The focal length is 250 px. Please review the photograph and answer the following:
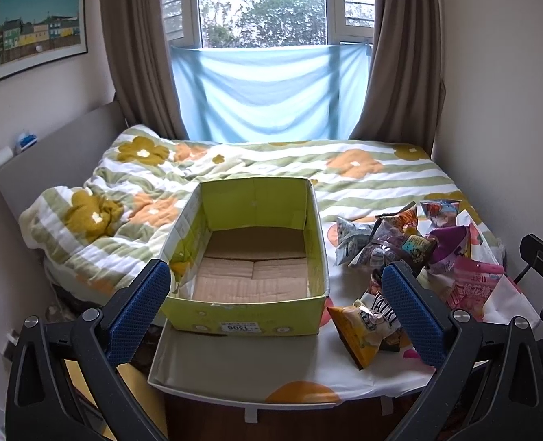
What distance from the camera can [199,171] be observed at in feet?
3.988

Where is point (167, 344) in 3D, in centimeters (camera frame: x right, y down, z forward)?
(-17.2, 21.1, 35.6)

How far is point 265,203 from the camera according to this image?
1.878ft

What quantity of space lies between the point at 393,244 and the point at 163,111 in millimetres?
1602

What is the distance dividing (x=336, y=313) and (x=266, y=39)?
5.238 feet

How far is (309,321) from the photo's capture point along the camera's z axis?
0.339m

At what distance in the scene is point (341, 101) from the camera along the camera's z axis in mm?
1496

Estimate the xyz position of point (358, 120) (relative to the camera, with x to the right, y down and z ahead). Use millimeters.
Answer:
(529, -594, 1368)

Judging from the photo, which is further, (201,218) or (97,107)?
(97,107)

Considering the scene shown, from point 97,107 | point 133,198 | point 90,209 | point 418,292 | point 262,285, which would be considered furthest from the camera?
point 97,107

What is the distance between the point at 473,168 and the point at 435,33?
833 millimetres

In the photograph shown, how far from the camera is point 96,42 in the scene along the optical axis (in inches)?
39.45

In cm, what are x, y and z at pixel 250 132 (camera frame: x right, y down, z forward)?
(-14.7, -61.1, 166.6)

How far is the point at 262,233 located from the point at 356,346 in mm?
331

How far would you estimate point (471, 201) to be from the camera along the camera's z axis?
3.247 ft

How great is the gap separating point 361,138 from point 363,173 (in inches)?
18.26

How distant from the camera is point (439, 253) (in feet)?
1.186

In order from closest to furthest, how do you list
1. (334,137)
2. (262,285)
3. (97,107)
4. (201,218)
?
(262,285), (201,218), (97,107), (334,137)

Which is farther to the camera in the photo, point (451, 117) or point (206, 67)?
point (206, 67)

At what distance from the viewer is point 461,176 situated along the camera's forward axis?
1065 mm

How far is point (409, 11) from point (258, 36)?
97.5cm

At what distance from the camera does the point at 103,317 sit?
0.070 metres

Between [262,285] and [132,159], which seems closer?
[262,285]
